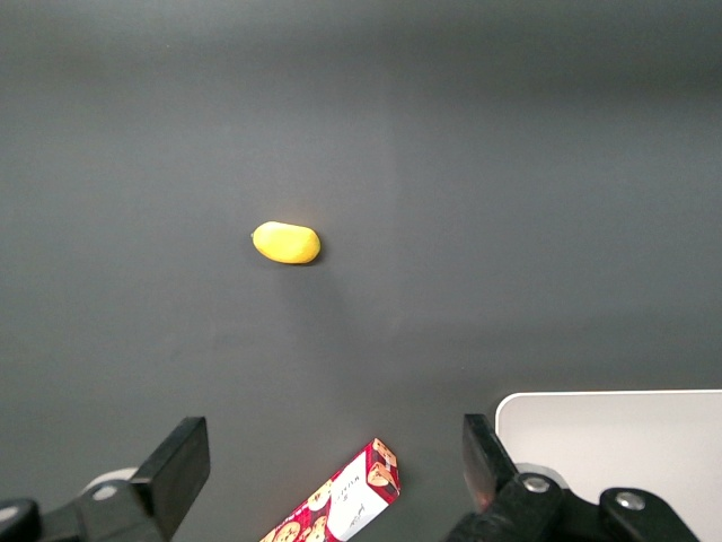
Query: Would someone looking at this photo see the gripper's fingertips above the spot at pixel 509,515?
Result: yes
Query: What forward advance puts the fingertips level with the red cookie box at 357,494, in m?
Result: approx. 0.327 m
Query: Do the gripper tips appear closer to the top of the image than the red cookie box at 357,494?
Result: yes
